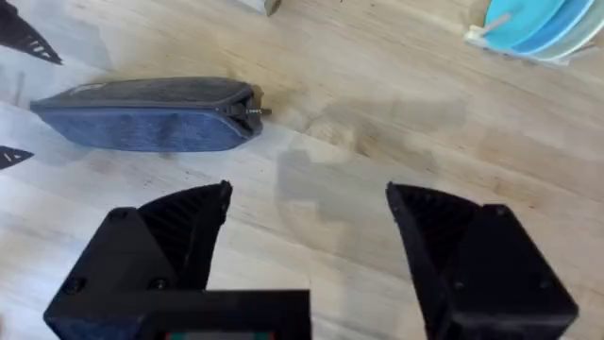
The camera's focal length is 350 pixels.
### Teleop here, how wide is the bag so I can set the jaws? Measure in meters. Reply in plain English.
Maybe 0.087 m.

### Estimate the camera's range to the bag. Measure in meters. Reply in plain English.
0.349 m from the camera.

